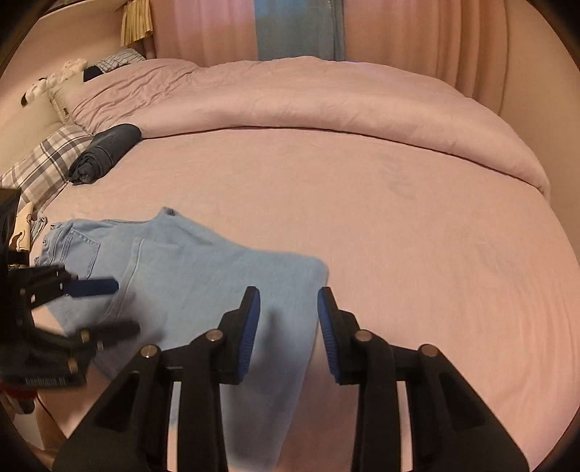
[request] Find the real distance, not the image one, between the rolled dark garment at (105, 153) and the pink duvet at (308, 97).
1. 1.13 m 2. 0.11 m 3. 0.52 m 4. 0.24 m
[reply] 3. 0.52 m
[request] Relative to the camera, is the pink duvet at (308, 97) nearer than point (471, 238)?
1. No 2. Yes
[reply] 1. No
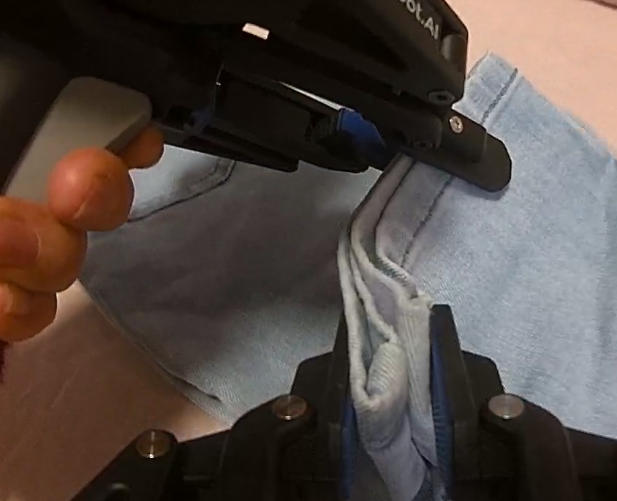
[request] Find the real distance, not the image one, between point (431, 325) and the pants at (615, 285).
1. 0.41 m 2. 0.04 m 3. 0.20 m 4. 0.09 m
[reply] 4. 0.09 m
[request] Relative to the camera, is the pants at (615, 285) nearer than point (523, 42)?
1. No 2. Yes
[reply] 2. Yes
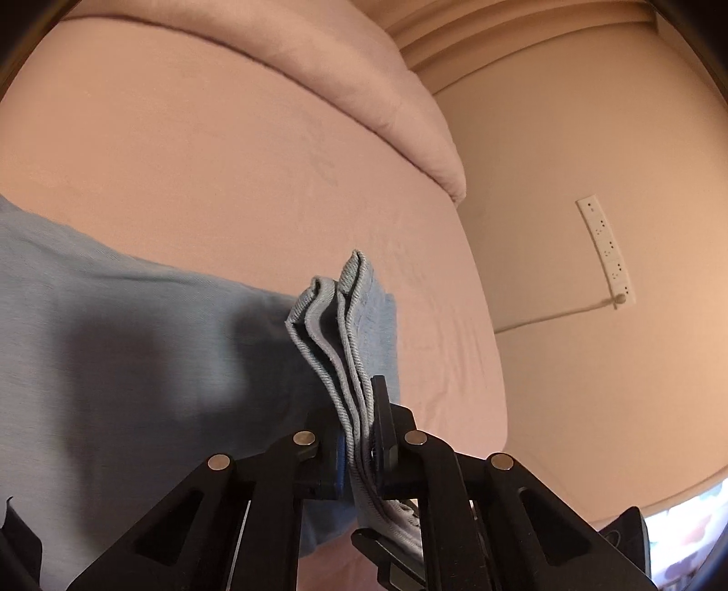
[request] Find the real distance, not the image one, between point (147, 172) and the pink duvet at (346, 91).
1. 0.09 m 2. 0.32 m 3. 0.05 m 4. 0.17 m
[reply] 2. 0.32 m
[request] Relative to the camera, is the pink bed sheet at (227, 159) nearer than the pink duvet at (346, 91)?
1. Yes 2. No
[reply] 1. Yes
